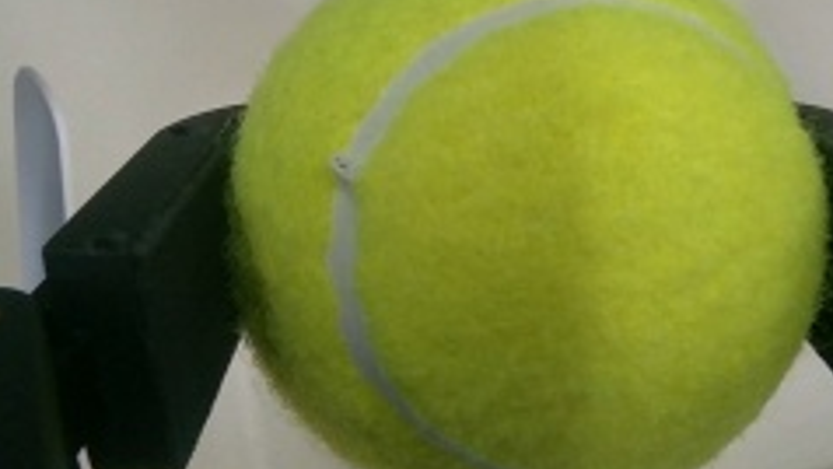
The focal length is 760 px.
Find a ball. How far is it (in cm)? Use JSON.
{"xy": [530, 218], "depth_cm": 7.0}
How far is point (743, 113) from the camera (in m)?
0.076
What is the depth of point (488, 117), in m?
0.070
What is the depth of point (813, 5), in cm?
27.5
